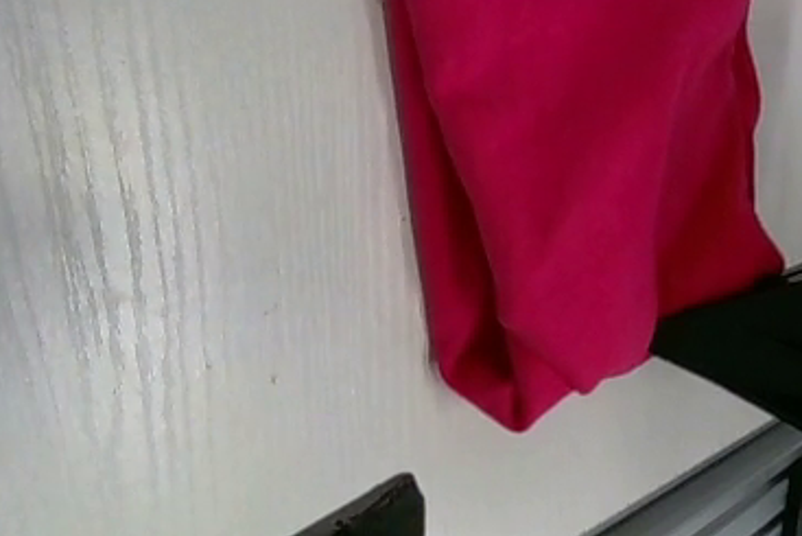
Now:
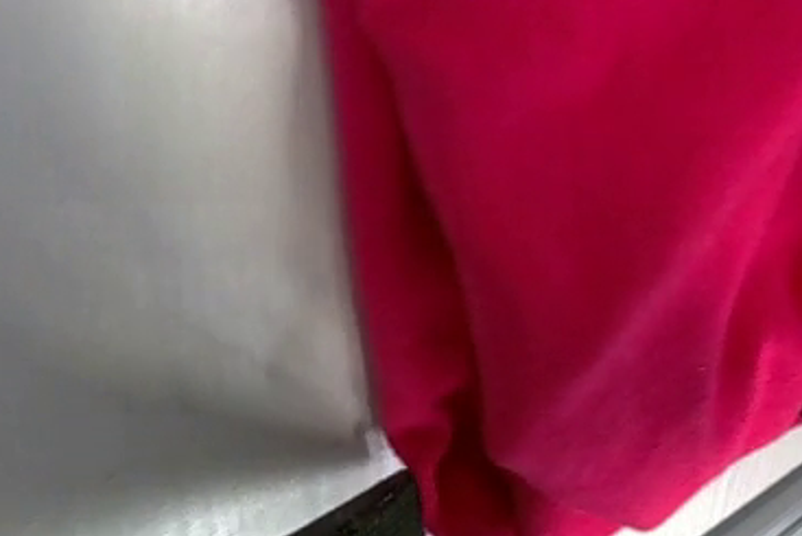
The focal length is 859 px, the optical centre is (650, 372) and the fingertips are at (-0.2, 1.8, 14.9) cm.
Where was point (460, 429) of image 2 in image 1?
[479, 319]
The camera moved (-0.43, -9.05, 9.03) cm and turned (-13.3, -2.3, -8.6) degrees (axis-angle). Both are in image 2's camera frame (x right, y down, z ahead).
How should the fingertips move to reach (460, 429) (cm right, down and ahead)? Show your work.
In image 1: (479, 319)
Lens distortion: small
With the camera's turn undone = (479, 319) rotated by (13.3, 2.3, 8.6) degrees = (533, 90)
Disparity in y = 90 − 429 = -339 px
Pixels from centre = 90 − 372 = -282 px
Depth = (focal length × move down − pixels from centre × move ahead) / disparity = (859 × (-9.05) − (-282) × 9.03) / (-339) = (-7773.95 − (-2546.46)) / (-339) = -5227.49 / (-339) = 15.4 cm
Right of the camera = (x − centre x) × depth / focal length = (460 − 650) × 15.4 / 859 = -3.4 cm
Down from the camera = (y − centre y) × depth / focal length = (429 − 372) × 15.4 / 859 = 1.0 cm
From the fingertips = (right, down, depth) − fingertips = (-3.4, 1.0, 15.4) − (-0.2, 1.8, 14.9) = (-3.2, -0.8, 0.5) cm
Between the fingers? maybe
